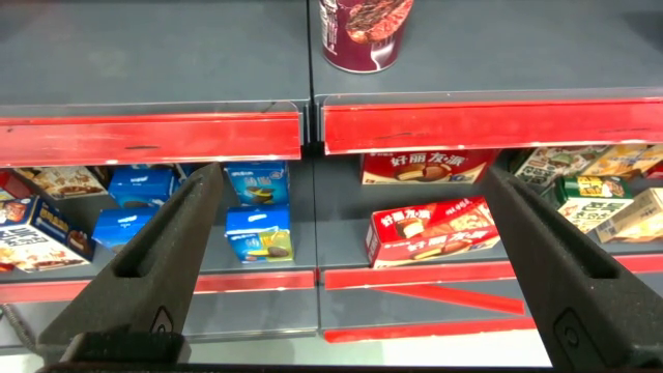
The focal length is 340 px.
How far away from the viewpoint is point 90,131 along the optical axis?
0.933 ft

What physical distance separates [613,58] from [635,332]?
39.3 cm

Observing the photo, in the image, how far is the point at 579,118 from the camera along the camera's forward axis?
31.1 centimetres

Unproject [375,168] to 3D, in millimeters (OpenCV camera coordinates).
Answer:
(96, -31, 670)

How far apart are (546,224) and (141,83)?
31.9cm

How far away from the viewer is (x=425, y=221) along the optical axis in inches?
22.31

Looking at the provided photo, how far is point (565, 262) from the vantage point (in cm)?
8.0

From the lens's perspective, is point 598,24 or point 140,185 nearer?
point 598,24

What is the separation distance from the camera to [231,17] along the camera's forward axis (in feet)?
1.157

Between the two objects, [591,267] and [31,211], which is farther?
[31,211]

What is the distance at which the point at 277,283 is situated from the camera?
0.617m

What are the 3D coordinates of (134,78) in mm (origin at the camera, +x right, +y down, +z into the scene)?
(-172, -94, 299)

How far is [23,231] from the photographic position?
0.477 m

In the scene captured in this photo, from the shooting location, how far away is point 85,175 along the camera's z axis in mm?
602

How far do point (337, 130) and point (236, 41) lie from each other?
5.30 inches

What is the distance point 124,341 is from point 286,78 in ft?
0.926

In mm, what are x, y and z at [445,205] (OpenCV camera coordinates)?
(206, 38, 581)

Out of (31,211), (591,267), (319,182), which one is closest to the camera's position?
(591,267)

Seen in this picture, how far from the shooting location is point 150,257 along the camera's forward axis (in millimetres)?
82

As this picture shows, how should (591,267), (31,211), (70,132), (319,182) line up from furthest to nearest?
(319,182)
(31,211)
(70,132)
(591,267)

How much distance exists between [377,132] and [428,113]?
51 millimetres

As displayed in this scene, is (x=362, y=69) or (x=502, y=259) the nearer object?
(x=362, y=69)
